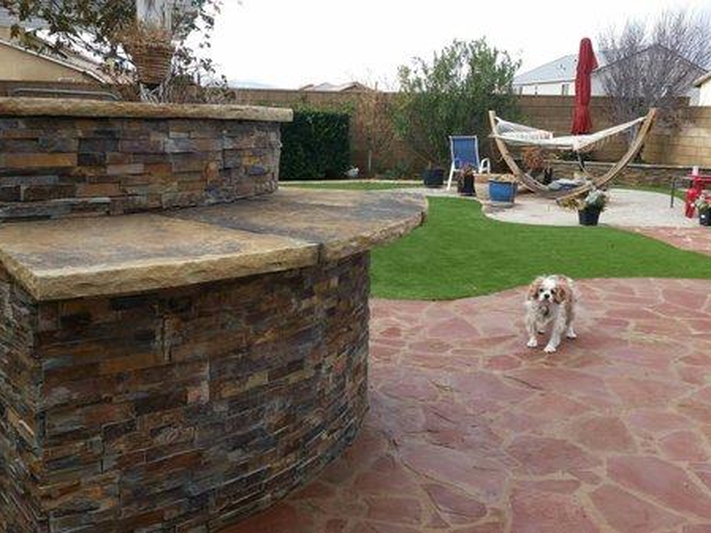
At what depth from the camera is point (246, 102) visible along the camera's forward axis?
15.7m

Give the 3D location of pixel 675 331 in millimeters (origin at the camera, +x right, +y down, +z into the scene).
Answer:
(2304, 469, 5416)

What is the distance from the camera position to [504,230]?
968cm

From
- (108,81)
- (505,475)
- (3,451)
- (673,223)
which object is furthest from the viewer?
(673,223)

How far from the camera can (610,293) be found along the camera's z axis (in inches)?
257

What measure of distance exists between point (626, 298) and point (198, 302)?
4.86 metres

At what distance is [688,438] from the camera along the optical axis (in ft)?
11.9

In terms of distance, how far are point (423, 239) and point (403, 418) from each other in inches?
204

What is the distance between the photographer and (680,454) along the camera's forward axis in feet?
11.3

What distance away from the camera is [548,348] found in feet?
16.0

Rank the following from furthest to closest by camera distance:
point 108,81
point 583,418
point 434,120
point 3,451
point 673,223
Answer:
point 434,120 → point 673,223 → point 108,81 → point 583,418 → point 3,451

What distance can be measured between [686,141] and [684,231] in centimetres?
889

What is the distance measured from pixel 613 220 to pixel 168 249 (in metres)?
9.81

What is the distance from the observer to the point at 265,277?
8.52 feet

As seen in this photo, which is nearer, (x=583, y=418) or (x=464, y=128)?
(x=583, y=418)

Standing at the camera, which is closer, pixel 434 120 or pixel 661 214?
pixel 661 214

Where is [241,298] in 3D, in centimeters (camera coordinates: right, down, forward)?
(-40, 11, 253)

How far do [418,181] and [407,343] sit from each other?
11.8 metres

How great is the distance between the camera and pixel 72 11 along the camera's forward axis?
5.07m

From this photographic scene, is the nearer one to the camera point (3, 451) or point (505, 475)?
point (3, 451)

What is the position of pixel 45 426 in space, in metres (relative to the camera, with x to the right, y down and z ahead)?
(-0.94, 0.48, 2.18)

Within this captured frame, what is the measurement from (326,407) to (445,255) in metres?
5.02

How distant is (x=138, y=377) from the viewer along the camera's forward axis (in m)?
2.32
